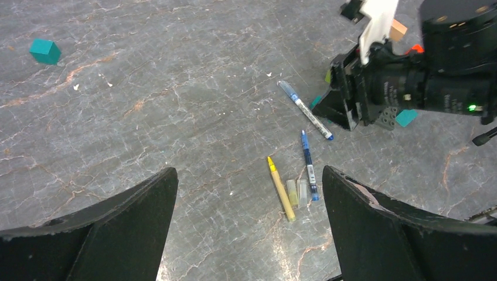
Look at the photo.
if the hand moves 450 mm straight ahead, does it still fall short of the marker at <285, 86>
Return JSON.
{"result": false}
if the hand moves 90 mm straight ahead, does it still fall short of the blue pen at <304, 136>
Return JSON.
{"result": true}
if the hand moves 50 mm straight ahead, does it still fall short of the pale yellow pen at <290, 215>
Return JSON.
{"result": true}
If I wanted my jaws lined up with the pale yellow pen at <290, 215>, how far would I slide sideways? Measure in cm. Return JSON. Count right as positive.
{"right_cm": 6.0}
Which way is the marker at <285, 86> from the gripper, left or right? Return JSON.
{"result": "right"}
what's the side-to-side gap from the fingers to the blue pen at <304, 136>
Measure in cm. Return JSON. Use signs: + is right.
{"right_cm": 9.1}
